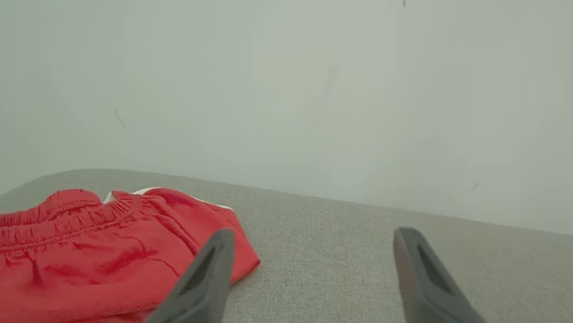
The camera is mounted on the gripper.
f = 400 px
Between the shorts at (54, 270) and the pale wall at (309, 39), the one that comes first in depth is the shorts.
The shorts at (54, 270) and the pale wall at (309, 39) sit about 18.6 inches from each other.
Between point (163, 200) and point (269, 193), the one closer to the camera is point (163, 200).
